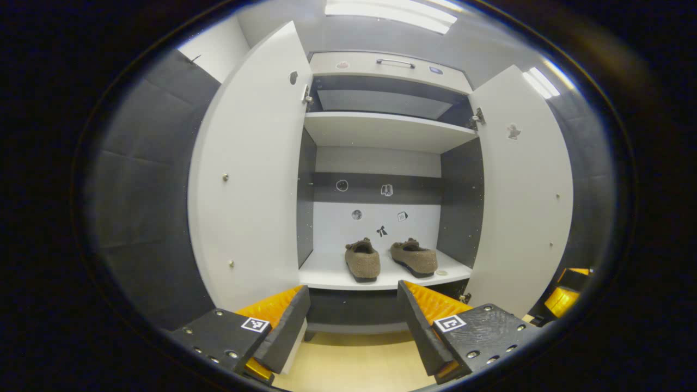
depth from camera for the spot at 363,319
I need it in millimetres. Just the number. 490
Work out how far the spot at 318,115 is from the camera's viewpoint. I need it in millimetres. Just the number. 407
Depth difference? the spot at 316,228 vs. the spot at 393,272. I need it in millimetres. Just the number. 170
How do the spot at 477,223 and the spot at 456,309 compare, which is closer to the camera? spot at 456,309
From the camera, how far is the spot at 384,262 (millimetres)? Just the number. 560
